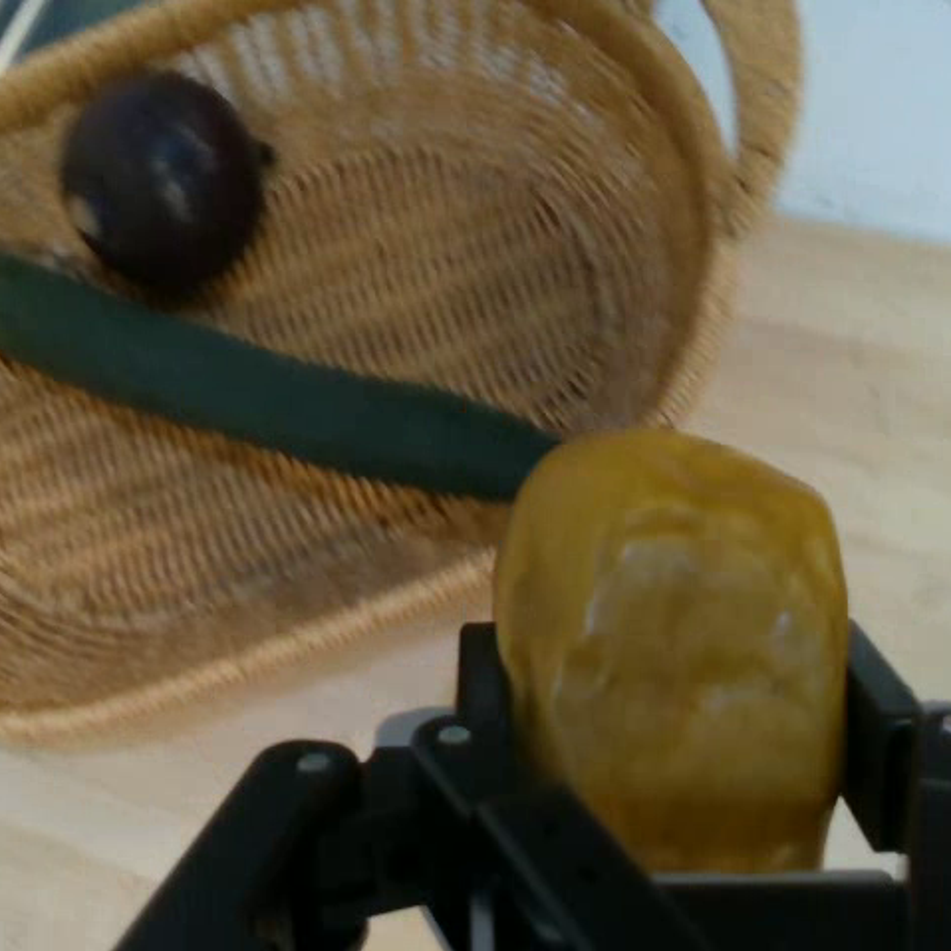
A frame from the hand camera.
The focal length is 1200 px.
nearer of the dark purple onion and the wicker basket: the wicker basket
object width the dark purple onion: 7.5 centimetres
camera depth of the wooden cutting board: 41.8 centimetres
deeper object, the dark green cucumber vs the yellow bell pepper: the dark green cucumber
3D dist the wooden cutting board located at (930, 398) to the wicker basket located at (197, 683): 26.5 centimetres
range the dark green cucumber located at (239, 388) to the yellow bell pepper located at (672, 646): 28.6 centimetres
